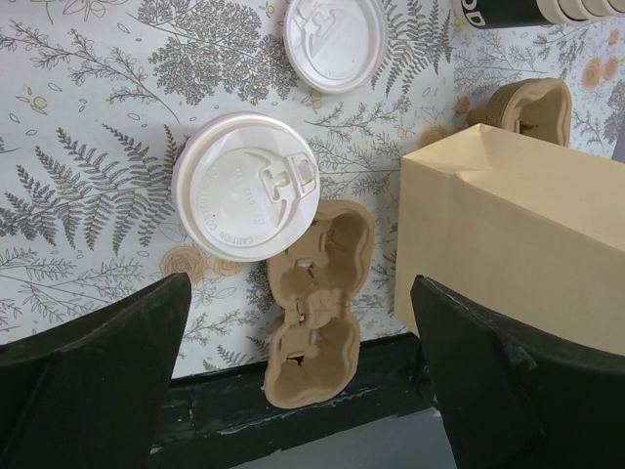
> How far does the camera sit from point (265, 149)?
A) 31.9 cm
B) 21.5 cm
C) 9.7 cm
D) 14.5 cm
B) 21.5 cm
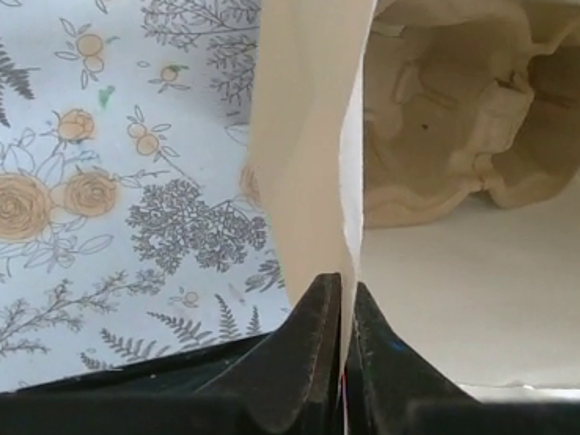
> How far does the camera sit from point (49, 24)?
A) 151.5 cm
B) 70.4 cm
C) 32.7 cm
C) 32.7 cm
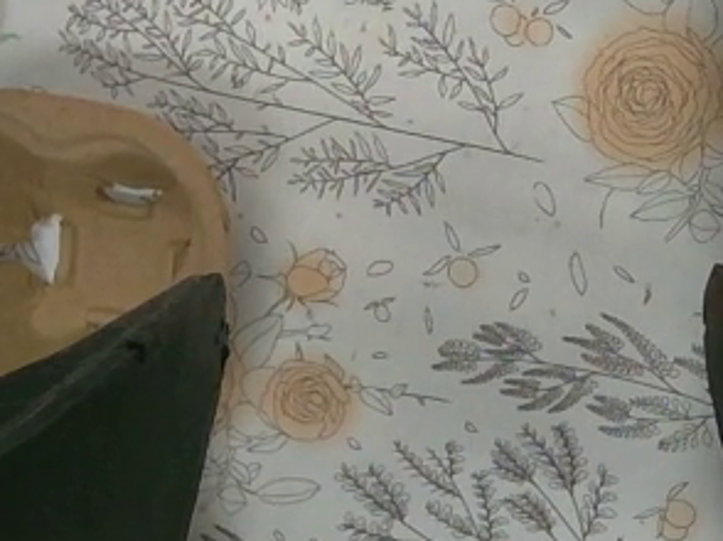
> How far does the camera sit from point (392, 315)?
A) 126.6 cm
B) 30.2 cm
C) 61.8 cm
B) 30.2 cm
